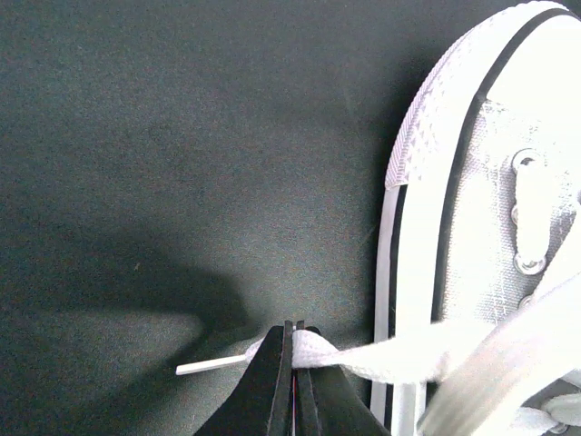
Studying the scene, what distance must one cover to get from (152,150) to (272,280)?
51 millimetres

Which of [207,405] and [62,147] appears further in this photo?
[207,405]

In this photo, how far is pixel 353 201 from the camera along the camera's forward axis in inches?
5.04

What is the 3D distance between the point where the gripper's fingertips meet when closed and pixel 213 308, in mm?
24

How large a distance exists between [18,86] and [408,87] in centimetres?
12.7

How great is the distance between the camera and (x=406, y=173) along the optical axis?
0.397 ft

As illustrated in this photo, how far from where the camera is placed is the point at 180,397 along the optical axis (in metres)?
0.10

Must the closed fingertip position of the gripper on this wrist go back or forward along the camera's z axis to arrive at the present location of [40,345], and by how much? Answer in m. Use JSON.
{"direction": "back", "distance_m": 0.018}

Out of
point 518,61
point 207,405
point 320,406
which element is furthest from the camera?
point 518,61

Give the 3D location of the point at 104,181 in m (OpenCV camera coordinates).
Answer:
(-0.044, -0.009, 0.083)

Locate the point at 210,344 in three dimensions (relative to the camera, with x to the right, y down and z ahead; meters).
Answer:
(-0.023, 0.035, 0.099)

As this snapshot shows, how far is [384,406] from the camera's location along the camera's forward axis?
116mm

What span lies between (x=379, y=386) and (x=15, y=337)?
0.340ft

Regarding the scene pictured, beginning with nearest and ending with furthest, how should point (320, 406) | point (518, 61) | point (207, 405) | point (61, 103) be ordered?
1. point (320, 406)
2. point (61, 103)
3. point (207, 405)
4. point (518, 61)

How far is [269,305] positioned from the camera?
0.360ft

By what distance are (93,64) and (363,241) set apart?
9.8cm

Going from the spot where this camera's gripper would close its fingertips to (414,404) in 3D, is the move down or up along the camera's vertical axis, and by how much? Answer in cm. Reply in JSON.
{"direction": "down", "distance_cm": 2.4}

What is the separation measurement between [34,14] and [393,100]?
4.47 inches

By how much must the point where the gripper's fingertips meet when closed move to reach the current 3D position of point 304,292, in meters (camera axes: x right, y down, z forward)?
(0.004, -0.009, 0.022)

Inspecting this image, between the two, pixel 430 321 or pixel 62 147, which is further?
pixel 430 321

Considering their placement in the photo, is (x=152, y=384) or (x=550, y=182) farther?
(x=550, y=182)

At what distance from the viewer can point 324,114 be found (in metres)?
0.12

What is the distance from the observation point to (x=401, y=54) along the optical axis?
140 mm

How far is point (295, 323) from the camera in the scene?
0.12 meters

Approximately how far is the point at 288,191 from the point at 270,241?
17 mm

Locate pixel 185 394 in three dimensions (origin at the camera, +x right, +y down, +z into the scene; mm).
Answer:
(-29, 47, 96)

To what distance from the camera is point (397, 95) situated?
0.14 metres
